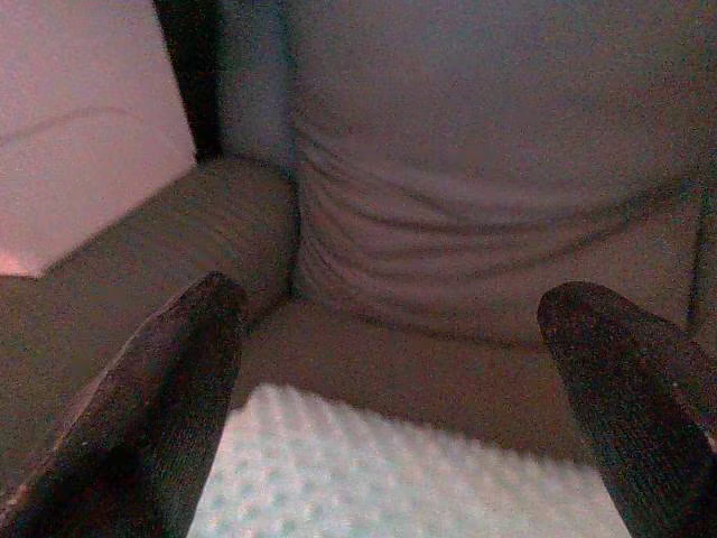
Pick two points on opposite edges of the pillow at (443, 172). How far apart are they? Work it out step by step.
Real span ~ 45.5 cm
Edge pixels: (298, 172), (692, 172)
Span in the image = 692 - 298 = 394 px
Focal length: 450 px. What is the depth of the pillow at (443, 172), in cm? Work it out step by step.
Distance = focal length * real span / span in the image = 450 * 45.5 / 394 = 52.0 cm
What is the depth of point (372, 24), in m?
0.482
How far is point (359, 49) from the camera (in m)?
0.499
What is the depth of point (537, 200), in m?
0.491
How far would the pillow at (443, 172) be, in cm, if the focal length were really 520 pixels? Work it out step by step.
Distance = focal length * real span / span in the image = 520 * 45.5 / 394 = 60.1 cm
